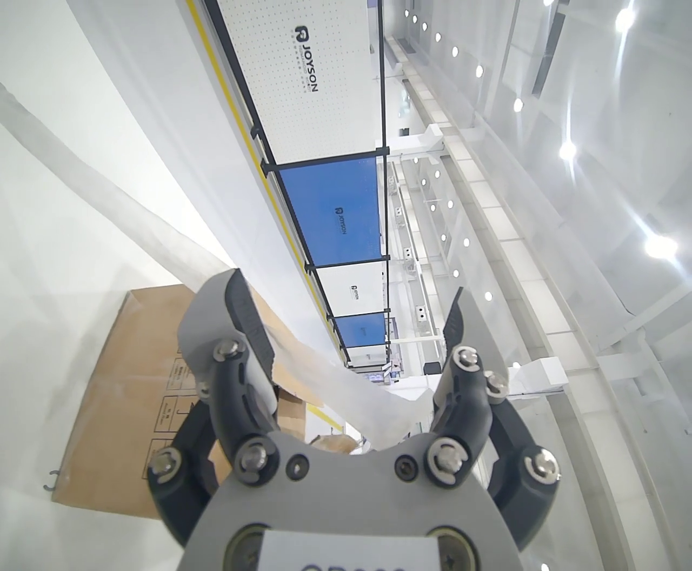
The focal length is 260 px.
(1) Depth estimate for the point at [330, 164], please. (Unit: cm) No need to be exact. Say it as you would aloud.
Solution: Two hundred thirty-eight centimetres.
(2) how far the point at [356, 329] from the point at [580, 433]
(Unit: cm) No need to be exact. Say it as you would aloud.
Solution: Four hundred thirteen centimetres.
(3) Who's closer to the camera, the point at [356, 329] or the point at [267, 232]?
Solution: The point at [267, 232].
